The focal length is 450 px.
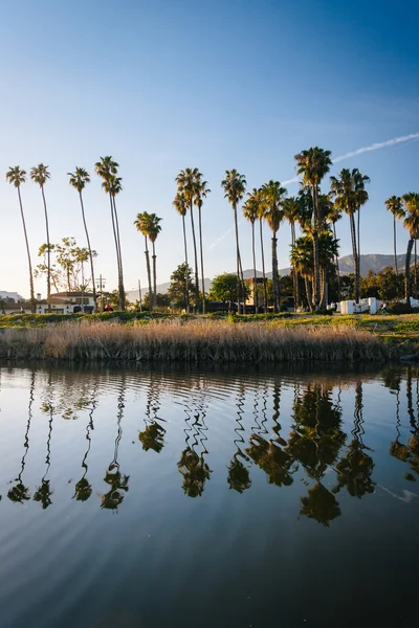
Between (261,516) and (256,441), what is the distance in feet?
9.17

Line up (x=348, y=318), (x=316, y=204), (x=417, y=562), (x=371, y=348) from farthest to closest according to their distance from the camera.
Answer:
(x=316, y=204) → (x=348, y=318) → (x=371, y=348) → (x=417, y=562)

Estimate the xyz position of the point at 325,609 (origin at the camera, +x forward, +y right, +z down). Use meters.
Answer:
(3.24, 0.83, 2.12)

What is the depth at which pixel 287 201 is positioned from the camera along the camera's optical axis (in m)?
54.2

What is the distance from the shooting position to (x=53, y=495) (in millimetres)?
5402

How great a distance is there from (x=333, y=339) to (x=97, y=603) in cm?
1988

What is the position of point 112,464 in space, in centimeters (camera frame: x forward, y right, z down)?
(655, -140, 218)

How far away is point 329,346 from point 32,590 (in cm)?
1965

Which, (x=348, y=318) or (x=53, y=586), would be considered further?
(x=348, y=318)

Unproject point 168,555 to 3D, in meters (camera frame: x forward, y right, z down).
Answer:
(4.01, -0.37, 2.14)

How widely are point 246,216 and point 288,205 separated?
9373 mm

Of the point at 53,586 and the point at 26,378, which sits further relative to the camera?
the point at 26,378

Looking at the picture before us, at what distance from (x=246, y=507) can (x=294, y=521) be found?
0.59m

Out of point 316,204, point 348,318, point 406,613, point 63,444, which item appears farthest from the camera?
point 316,204

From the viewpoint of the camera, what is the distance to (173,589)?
138 inches

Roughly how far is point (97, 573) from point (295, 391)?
30.7ft

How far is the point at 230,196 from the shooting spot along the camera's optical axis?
57281 mm

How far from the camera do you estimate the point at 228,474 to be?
6.05 m

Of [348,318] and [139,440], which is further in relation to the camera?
[348,318]

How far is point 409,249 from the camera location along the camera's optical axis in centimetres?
5331

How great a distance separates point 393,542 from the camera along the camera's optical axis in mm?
4168

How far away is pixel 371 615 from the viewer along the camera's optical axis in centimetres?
317

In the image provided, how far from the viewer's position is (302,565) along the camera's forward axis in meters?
3.81
